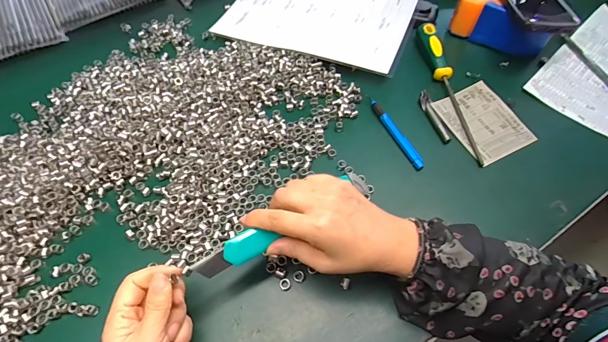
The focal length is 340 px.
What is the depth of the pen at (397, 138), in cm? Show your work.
Edges: (371, 100), (422, 168)
Actual span across the line of sight ≈ 10.9 cm
Span in pixels = √((422 − 371)² + (168 − 100)²) = 85 px
Depth = focal length × actual span ÷ span in pixels = 340 × 10.9 ÷ 85 = 43.6 cm
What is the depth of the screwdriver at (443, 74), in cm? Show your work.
Edges: (422, 23), (480, 166)
Actual span across the line of sight ≈ 20.9 cm
Span in pixels = √((480 − 422)² + (166 − 23)²) = 154 px
Depth = focal length × actual span ÷ span in pixels = 340 × 20.9 ÷ 154 = 46.1 cm
